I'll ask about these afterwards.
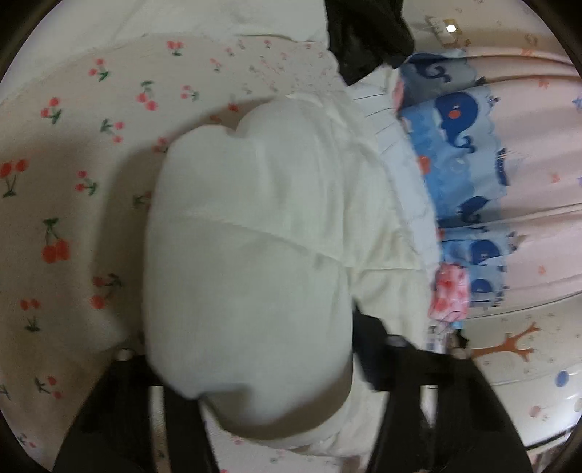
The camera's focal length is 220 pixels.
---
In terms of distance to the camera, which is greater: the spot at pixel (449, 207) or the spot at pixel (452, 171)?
Between the spot at pixel (452, 171) and the spot at pixel (449, 207), the one that lies farther from the camera is the spot at pixel (449, 207).

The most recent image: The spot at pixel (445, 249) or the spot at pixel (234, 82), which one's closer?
In the comparison between the spot at pixel (234, 82) and the spot at pixel (445, 249), the closer to the camera is the spot at pixel (234, 82).

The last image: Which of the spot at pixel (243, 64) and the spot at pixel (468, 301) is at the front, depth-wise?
Of the spot at pixel (243, 64) and the spot at pixel (468, 301), the shallower in depth is the spot at pixel (243, 64).

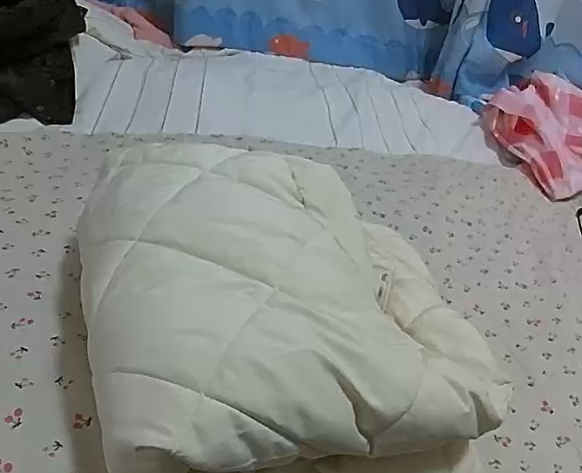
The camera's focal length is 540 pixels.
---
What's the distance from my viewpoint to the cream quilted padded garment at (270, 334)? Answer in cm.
The cream quilted padded garment at (270, 334) lies at roughly 26.7cm from the camera.

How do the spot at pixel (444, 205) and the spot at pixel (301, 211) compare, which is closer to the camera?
Comparing how far the spot at pixel (444, 205) and the spot at pixel (301, 211) are from the camera, the nearer is the spot at pixel (301, 211).

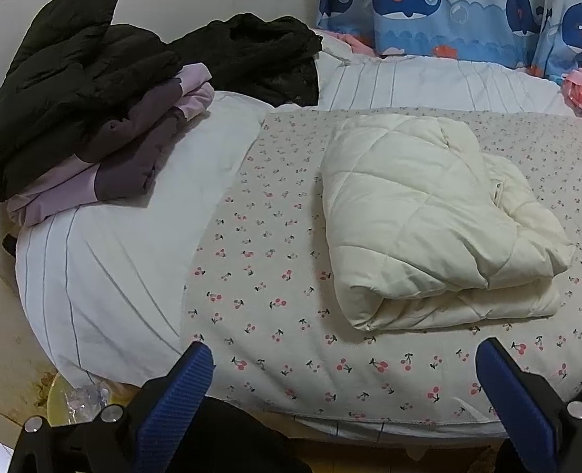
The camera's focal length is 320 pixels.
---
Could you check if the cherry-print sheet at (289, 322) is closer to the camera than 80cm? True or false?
True

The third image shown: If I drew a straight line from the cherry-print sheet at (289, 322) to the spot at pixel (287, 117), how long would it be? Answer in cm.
The cherry-print sheet at (289, 322) and the spot at pixel (287, 117) sit about 56.3cm from each other.

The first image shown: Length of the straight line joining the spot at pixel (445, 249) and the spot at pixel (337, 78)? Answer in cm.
The spot at pixel (337, 78) lies at a distance from the spot at pixel (445, 249) of about 91.0cm.

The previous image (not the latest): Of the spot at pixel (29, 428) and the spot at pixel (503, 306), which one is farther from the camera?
Out of the spot at pixel (503, 306) and the spot at pixel (29, 428), the one further from the camera is the spot at pixel (503, 306).

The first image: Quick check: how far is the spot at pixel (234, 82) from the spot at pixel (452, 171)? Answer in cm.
Measured in 3D, the distance from the spot at pixel (234, 82) to the spot at pixel (452, 171) is 101.2cm.

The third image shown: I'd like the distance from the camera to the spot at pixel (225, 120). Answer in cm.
The depth at the spot at pixel (225, 120) is 61.4cm.

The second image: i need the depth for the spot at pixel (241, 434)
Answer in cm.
Relative to the camera, the spot at pixel (241, 434) sits at a depth of 23.7cm.

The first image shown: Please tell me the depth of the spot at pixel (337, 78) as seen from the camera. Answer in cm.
Relative to the camera, the spot at pixel (337, 78) sits at a depth of 35.9cm.

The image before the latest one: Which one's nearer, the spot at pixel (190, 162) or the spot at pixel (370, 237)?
Comparing the spot at pixel (190, 162) with the spot at pixel (370, 237), the nearer to the camera is the spot at pixel (190, 162).

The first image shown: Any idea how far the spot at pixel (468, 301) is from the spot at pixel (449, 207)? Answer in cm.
The vector from the spot at pixel (468, 301) to the spot at pixel (449, 207) has a length of 51.1cm.

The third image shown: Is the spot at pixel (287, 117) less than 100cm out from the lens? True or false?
True

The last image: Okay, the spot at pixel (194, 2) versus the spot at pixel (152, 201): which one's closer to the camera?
From the camera's viewpoint, the closer of the spot at pixel (194, 2) and the spot at pixel (152, 201) is the spot at pixel (152, 201).

